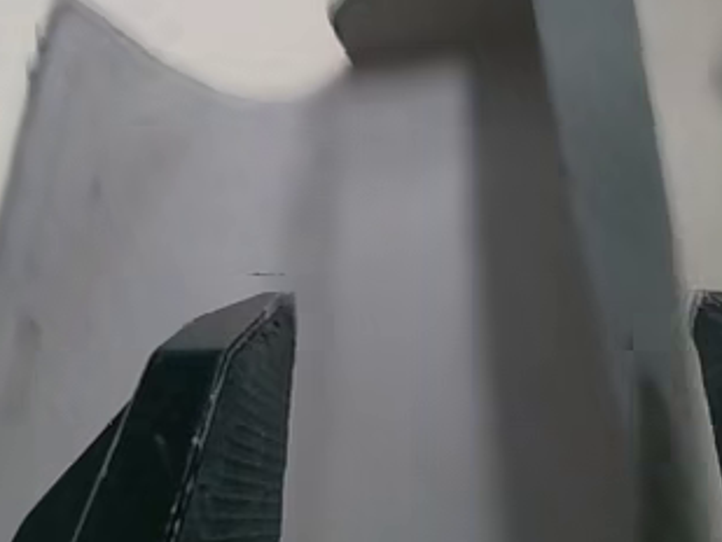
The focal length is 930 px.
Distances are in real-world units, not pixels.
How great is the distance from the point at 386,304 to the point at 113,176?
0.07 m

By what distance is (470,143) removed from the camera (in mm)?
164

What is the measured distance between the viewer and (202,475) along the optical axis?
69 mm

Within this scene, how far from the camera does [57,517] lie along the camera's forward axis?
0.07 m

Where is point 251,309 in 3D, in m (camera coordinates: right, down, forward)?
(-0.011, 0.004, 0.095)

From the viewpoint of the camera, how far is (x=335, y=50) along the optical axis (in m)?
0.19

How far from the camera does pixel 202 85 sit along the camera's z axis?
0.20 meters

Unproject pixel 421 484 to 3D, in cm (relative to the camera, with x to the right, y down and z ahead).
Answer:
(0.9, 3.0, 13.2)

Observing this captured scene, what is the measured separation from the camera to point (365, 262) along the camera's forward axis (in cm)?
16.1

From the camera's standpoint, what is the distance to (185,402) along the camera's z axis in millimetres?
73

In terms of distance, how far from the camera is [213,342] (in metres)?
0.08

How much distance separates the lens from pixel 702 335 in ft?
0.33

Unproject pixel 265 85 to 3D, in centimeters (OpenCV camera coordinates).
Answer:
(-2.0, -3.9, 19.3)
